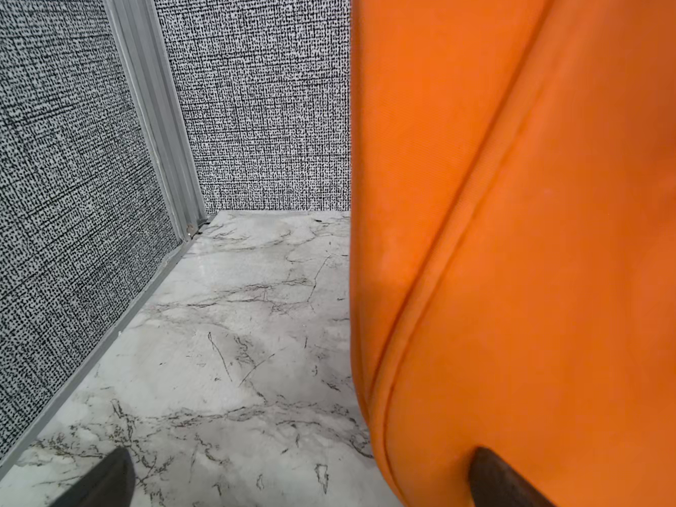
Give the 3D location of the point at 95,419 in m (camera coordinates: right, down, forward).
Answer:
(-0.174, 0.112, 0.218)

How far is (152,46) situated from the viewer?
1.334 feet

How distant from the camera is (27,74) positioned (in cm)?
27.6

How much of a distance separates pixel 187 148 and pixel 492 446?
498mm

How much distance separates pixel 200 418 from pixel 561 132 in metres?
0.239

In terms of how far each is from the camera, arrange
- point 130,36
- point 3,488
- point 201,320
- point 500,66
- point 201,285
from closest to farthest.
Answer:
point 500,66 < point 3,488 < point 201,320 < point 201,285 < point 130,36

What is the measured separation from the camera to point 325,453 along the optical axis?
206mm

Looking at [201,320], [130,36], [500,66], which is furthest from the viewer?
[130,36]

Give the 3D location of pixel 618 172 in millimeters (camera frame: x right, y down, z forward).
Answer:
(65, -18, 91)

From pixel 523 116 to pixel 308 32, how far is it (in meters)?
0.401

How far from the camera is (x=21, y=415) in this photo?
0.261 m

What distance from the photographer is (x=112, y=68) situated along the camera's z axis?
0.376 meters

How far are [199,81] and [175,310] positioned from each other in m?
0.292

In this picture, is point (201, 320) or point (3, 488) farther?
point (201, 320)

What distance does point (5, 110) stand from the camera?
25.6cm

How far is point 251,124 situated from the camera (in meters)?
0.463

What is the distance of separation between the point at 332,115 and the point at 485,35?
399 mm

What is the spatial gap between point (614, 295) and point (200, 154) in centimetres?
49.3

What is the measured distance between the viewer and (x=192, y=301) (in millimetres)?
322

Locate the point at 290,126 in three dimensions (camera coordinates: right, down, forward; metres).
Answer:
(-0.067, -0.159, 0.462)

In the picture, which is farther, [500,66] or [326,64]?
[326,64]

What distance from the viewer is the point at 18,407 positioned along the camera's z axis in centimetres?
25.8

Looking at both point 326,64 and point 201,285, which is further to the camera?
point 326,64
